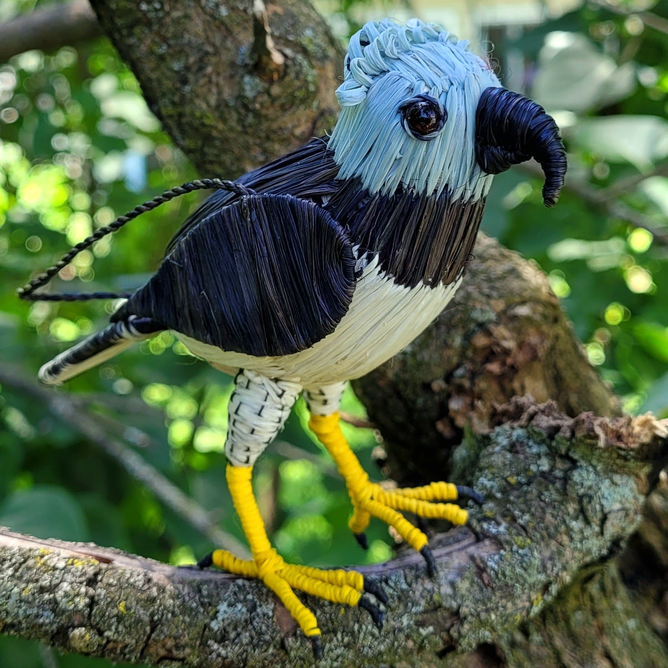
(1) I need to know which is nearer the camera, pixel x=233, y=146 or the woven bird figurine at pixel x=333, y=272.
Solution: the woven bird figurine at pixel x=333, y=272
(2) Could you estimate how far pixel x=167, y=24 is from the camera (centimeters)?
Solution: about 32.7 cm
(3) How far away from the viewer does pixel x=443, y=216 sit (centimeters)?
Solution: about 23.6 cm
